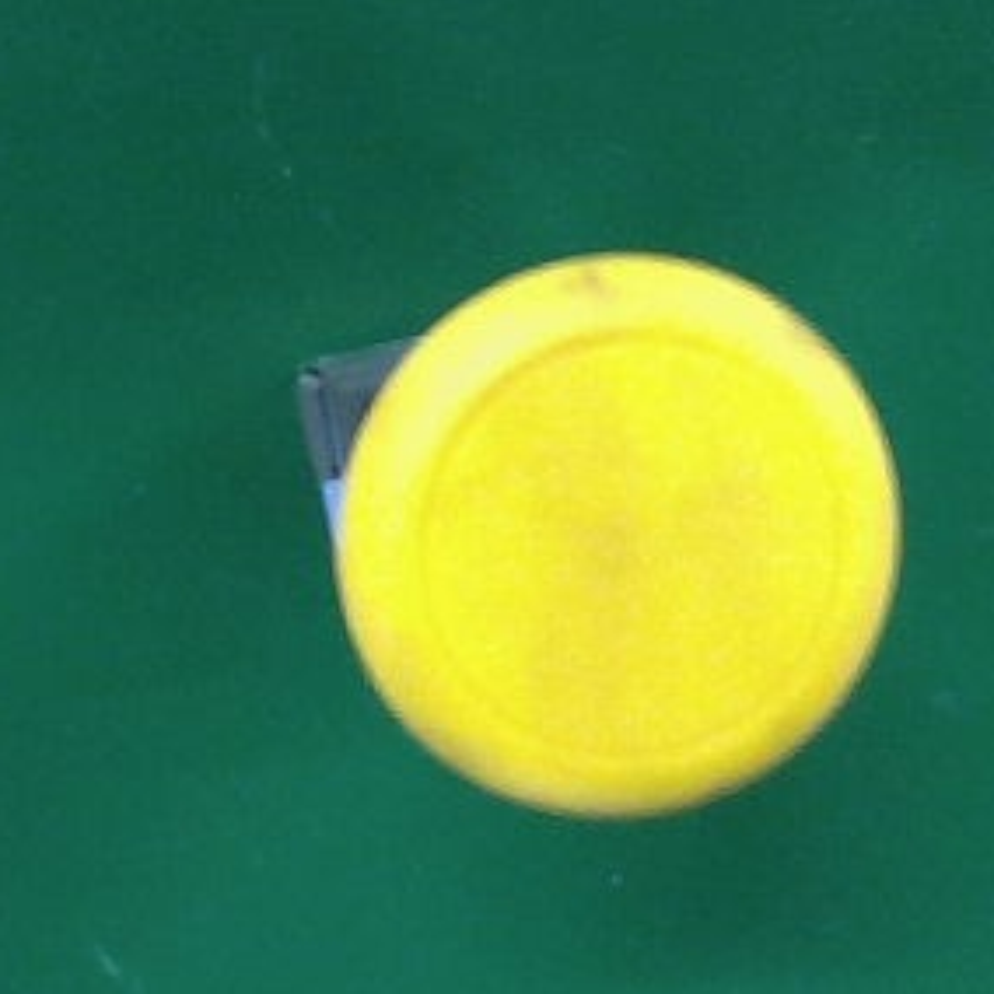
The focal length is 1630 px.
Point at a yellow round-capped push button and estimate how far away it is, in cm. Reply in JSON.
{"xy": [621, 502], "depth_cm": 12.3}
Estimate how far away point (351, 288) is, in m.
0.176
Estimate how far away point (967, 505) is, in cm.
18.2
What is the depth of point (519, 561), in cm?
12.3
